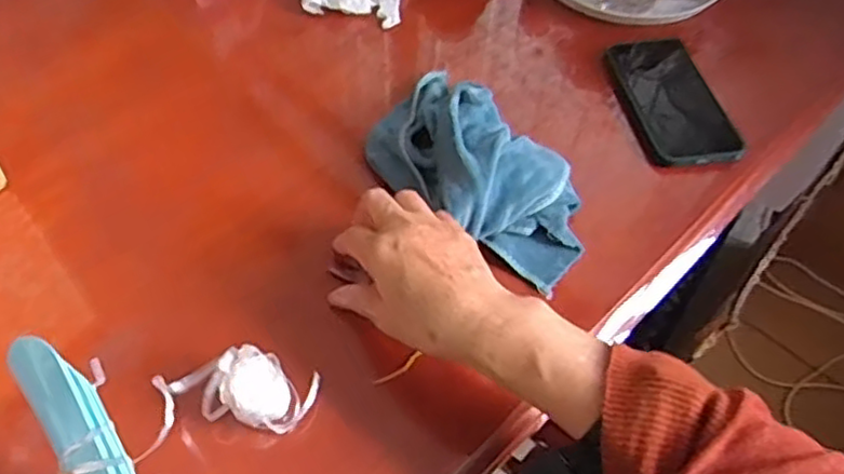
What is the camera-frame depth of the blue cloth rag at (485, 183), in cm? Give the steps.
Edge pixels: (380, 118), (581, 255)
Physical size parallel to the image plane ≈ 18.1 cm
Size in the image = sqrt((581 - 380)^2 + (255 - 118)^2) = 243 px
Focal length ≈ 710 px
Distance from the camera = focal length * physical size / size in the image = 710 * 18.1 / 243 = 52.9 cm
